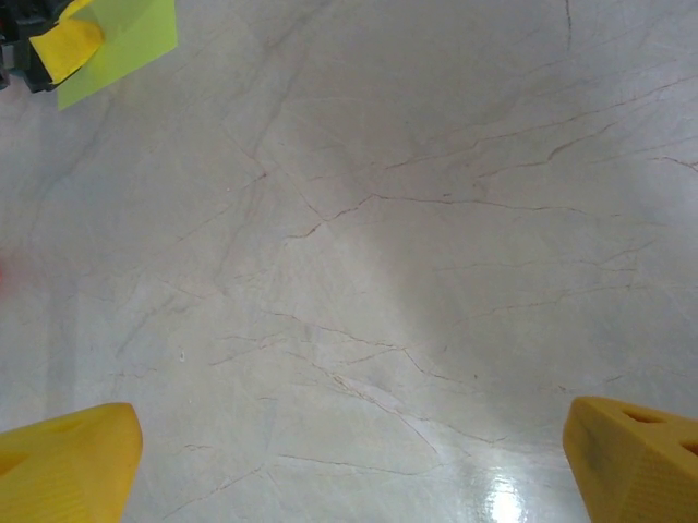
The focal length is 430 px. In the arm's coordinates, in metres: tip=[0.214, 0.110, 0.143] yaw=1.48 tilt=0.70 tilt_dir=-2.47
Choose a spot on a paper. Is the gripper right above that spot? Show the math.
Paper: at (139, 27)
Going straight down, the gripper lands at: (490, 340)
Error right in the picture ≈ -0.276 m
Error up in the picture ≈ 0.240 m
Picture right, in the arm's axes = (cos(yaw), sin(yaw)) = (cos(1.48), sin(1.48)) = (0.091, 0.996)
Picture up, in the arm's axes = (-sin(yaw), cos(yaw)) = (-0.996, 0.091)
Move = error right × picture right + error up × picture up = -0.276 × (0.091, 0.996) + 0.240 × (-0.996, 0.091) = (-0.264, -0.253) m
New position = tip + move = (0.214, 0.110) + (-0.264, -0.253) = (-0.050, -0.143) m
Length of the move = √((-0.264)² + (-0.253)²) = 0.366 m
Lined up (within 0.02 m)? 0.366 ≥ 0.02, so no
